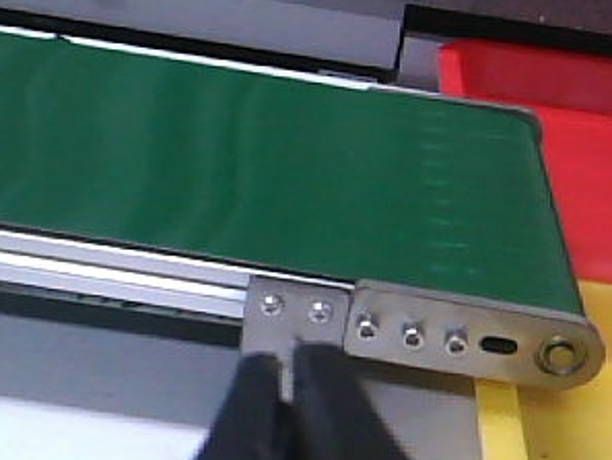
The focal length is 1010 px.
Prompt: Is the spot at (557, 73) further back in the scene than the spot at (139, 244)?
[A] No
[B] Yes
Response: B

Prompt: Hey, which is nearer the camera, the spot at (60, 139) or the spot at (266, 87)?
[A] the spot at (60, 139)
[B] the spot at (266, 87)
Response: A

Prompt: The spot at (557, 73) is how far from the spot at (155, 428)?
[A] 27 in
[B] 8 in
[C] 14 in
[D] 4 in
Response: C

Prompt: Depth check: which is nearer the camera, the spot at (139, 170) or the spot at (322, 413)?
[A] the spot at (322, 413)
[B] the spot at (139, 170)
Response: A

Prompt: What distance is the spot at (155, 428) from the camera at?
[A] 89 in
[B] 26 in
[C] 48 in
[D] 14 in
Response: D

